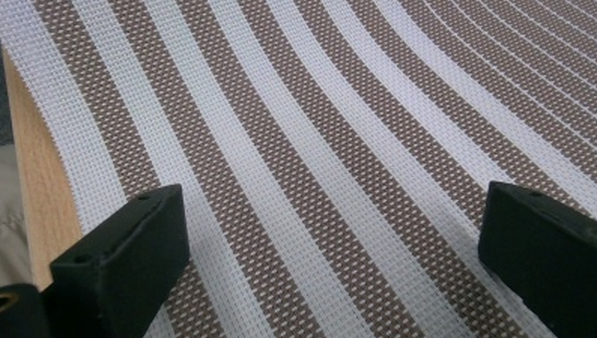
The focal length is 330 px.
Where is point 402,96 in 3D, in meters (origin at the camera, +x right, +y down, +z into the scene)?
(0.040, -0.028, 0.127)

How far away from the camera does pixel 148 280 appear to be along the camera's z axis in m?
0.07

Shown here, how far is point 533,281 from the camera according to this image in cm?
6.7

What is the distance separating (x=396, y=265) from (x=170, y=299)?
0.06 meters

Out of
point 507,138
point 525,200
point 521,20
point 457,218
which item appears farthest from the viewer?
point 521,20

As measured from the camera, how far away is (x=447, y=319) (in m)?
0.08

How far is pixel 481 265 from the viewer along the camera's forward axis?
0.08 meters

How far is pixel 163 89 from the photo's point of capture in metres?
0.12

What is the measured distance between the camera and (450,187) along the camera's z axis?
0.10m

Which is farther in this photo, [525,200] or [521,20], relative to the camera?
[521,20]

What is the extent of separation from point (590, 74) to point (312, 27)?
117 mm

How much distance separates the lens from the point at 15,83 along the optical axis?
134mm

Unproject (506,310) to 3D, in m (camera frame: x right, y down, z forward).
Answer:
(0.051, 0.035, 0.079)

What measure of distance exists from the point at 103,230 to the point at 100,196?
45mm

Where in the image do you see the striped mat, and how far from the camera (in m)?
(324, 143), 0.113 m

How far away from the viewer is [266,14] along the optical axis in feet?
0.46

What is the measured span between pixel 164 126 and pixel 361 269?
82 mm

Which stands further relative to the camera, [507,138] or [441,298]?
[507,138]
